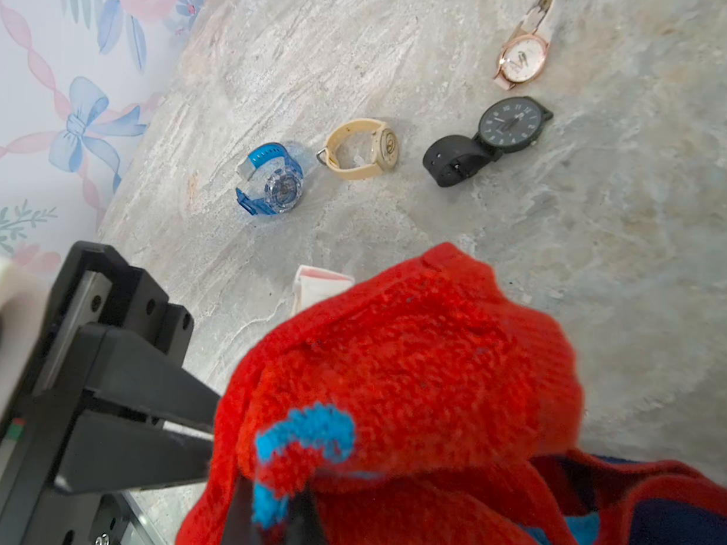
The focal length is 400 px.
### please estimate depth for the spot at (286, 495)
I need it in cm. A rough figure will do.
about 7 cm

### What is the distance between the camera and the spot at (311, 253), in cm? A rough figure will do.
about 36 cm

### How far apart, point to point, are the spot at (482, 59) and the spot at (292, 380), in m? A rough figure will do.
about 0.34 m

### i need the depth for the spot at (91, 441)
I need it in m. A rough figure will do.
about 0.10 m

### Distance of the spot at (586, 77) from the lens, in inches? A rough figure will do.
about 12 in

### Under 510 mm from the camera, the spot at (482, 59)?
yes

